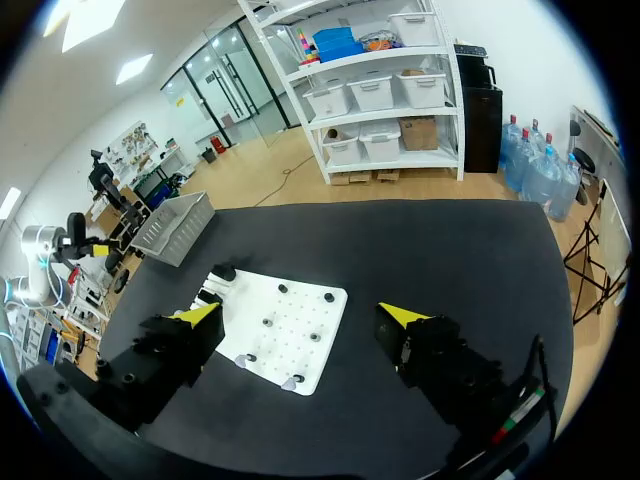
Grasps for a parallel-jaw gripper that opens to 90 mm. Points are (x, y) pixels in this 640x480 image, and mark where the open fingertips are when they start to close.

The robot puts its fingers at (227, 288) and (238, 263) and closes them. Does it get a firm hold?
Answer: Yes

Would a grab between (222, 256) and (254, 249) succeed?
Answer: No

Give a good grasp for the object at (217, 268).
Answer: [[211, 276], [243, 270]]

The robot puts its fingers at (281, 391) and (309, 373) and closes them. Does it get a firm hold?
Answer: Yes

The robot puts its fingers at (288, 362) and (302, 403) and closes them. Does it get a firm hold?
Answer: Yes

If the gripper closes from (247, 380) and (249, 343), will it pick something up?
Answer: Yes

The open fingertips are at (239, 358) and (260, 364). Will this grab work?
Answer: Yes

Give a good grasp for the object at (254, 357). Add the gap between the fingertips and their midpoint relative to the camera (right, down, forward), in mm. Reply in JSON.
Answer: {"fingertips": [[245, 350], [253, 374]], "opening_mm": 41, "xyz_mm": [-83, 183, 254]}

